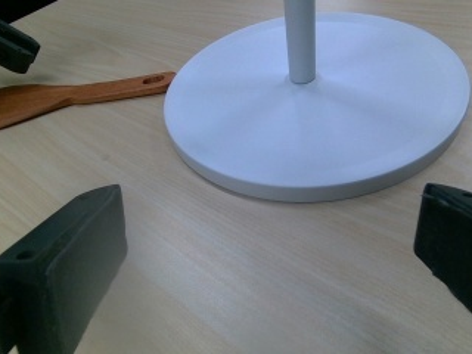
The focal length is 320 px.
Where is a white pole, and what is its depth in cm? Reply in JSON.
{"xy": [300, 62], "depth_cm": 21.7}
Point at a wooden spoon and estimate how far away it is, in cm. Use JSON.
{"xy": [11, 105], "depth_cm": 29.1}
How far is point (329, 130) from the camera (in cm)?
19.2
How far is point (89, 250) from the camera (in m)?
0.070
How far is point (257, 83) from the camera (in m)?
0.238
